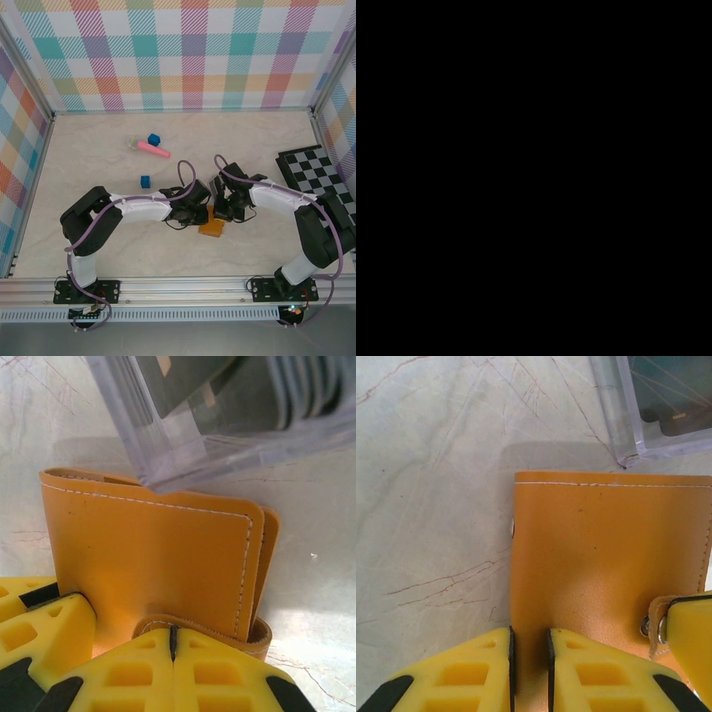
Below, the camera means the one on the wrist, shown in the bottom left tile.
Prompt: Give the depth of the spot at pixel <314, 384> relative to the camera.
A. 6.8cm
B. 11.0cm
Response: A

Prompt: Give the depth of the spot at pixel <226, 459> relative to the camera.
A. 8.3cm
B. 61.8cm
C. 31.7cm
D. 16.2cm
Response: A

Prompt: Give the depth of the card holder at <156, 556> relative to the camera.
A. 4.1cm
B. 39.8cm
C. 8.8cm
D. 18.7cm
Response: C

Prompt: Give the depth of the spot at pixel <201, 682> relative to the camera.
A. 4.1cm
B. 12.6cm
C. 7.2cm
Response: C

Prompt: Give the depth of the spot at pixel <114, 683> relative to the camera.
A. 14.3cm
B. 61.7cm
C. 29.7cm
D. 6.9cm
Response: D

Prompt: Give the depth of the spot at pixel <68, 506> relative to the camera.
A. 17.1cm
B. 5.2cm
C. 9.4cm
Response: C

